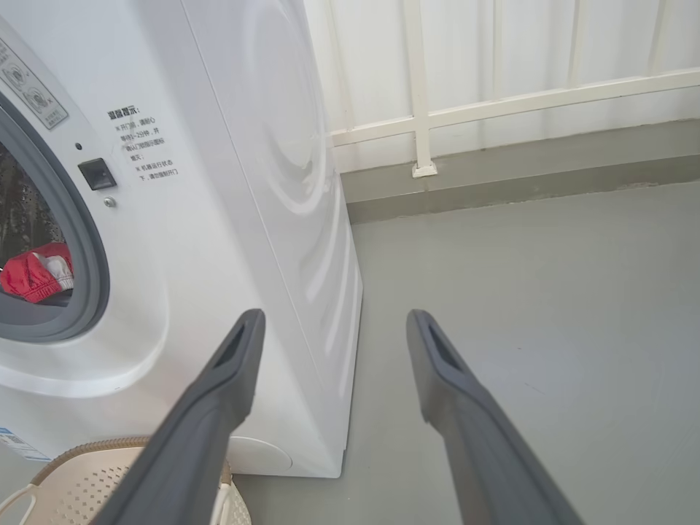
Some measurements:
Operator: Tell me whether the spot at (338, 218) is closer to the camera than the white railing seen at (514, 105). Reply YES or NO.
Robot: YES
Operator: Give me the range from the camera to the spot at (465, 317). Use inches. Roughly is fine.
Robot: 27
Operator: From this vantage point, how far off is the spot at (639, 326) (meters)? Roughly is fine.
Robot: 0.59
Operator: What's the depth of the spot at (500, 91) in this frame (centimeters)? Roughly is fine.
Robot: 93
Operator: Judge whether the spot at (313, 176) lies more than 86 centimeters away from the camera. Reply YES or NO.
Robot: NO
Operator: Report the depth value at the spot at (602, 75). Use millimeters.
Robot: 896
